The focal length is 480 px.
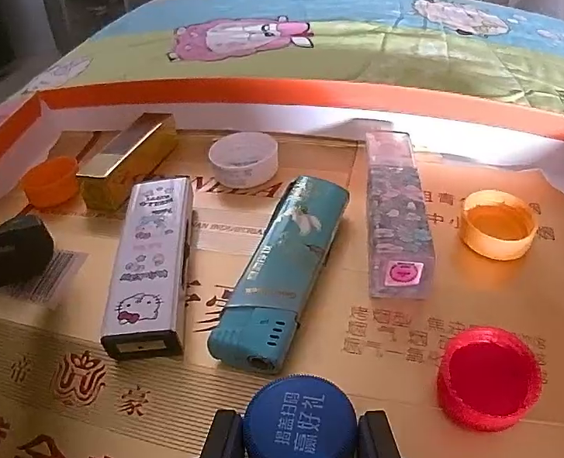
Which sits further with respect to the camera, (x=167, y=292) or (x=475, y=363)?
(x=167, y=292)

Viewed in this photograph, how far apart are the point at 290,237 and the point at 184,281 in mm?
38

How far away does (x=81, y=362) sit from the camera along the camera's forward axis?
14.6 centimetres

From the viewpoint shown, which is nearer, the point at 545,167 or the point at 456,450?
the point at 456,450

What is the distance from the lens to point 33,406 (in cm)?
13.6

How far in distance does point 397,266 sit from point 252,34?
288mm

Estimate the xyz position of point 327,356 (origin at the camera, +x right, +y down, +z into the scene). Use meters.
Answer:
(0.014, 0.038, 0.141)

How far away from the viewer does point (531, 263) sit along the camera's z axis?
16.2cm

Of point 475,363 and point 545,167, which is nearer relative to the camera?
point 475,363

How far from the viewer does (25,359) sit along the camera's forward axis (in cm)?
14.8

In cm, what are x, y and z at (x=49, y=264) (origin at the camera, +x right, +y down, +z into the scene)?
(-9.5, 1.2, 17.8)

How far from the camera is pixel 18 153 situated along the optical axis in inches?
9.48

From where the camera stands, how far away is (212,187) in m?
0.21

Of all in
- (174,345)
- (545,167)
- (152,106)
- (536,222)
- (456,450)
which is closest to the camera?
(456,450)

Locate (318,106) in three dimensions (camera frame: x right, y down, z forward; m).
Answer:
(0.017, -0.058, 0.222)

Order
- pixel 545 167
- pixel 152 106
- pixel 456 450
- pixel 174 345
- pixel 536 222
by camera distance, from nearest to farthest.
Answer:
pixel 456 450 → pixel 174 345 → pixel 536 222 → pixel 545 167 → pixel 152 106

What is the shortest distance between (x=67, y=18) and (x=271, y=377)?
2.10m

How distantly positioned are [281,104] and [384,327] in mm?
125

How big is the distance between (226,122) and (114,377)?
14.2 centimetres

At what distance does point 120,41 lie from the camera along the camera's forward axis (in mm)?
406

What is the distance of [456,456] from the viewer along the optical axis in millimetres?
115

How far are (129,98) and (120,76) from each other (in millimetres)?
110

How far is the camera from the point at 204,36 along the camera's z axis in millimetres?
378
